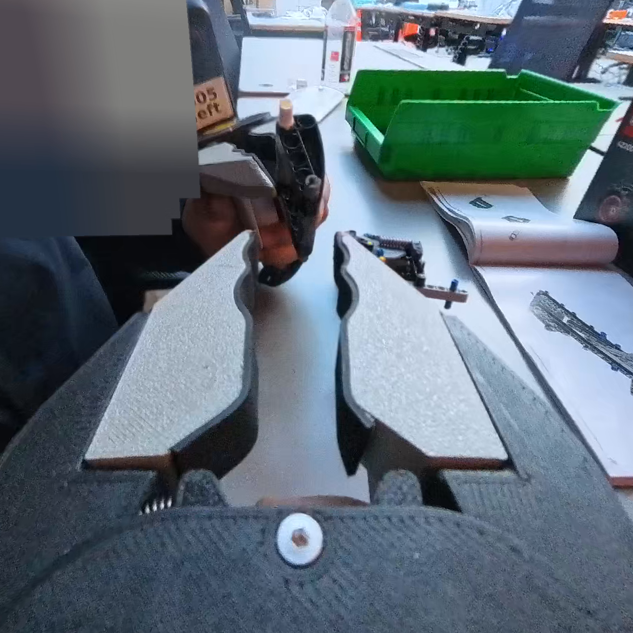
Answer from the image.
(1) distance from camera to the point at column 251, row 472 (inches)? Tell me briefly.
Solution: It's about 8.4 inches away.
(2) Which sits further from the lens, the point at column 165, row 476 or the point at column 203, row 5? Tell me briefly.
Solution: The farther one is the point at column 203, row 5.
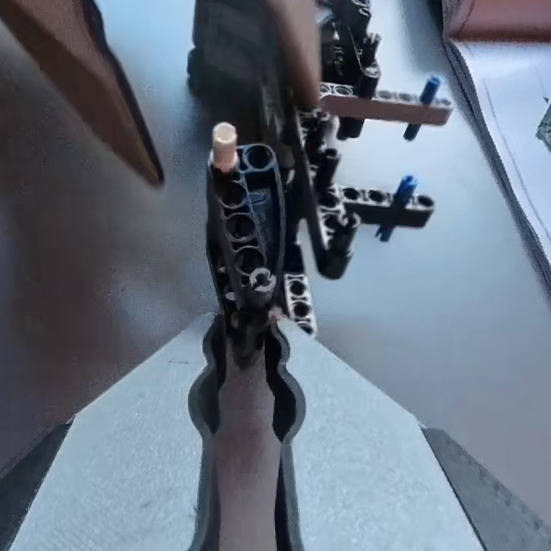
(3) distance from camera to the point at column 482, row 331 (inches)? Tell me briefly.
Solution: It's about 8.2 inches away.
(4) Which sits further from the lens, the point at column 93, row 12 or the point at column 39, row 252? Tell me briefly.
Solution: The farther one is the point at column 39, row 252.
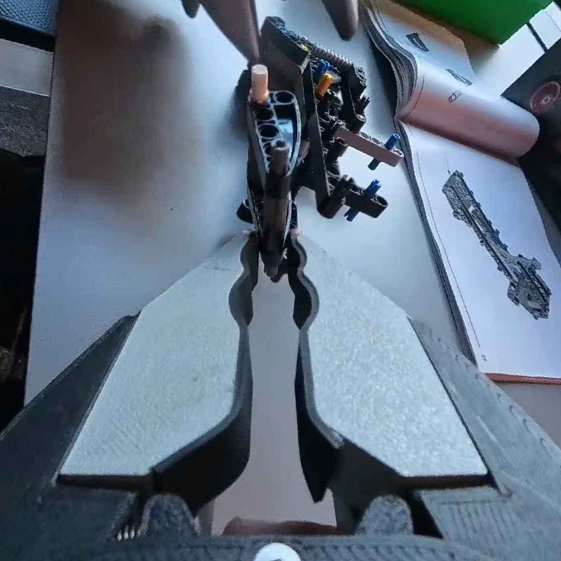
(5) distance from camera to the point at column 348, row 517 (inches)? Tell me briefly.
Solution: It's about 6.2 inches away.
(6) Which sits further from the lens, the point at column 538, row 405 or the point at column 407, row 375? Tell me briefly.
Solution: The farther one is the point at column 538, row 405.
